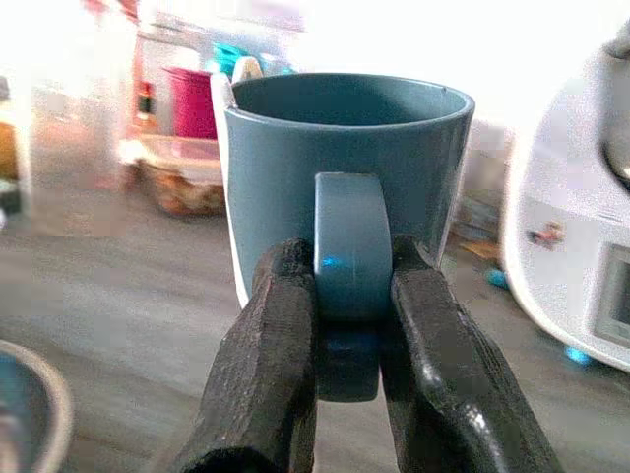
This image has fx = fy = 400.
The camera depth at the mug seen at column 346, row 149 is 90 mm.
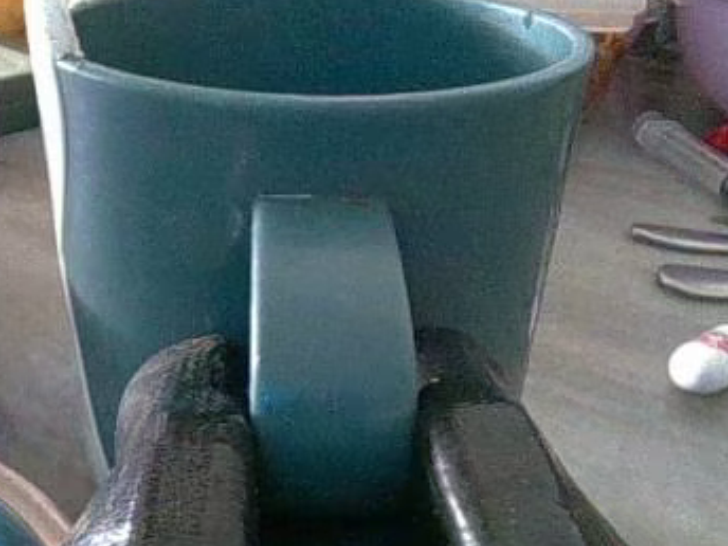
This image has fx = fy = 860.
The camera depth at the spot at column 726, row 140 is 368 mm.
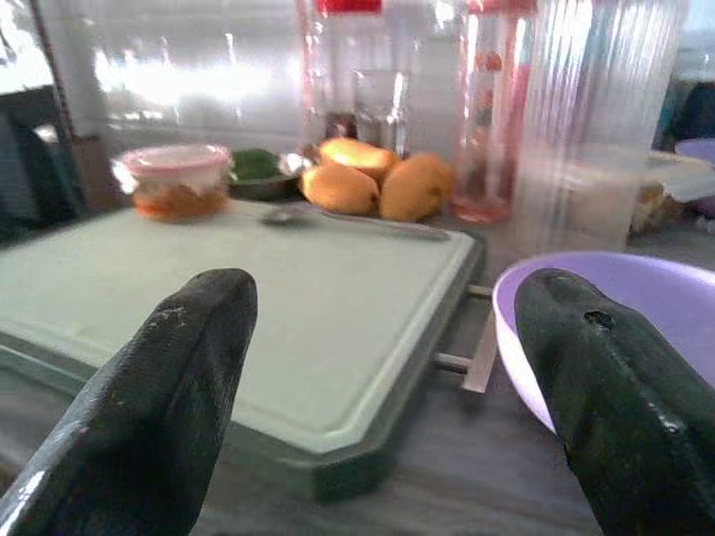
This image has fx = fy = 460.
The camera depth at the spot at column 158, row 181 is 434 mm.
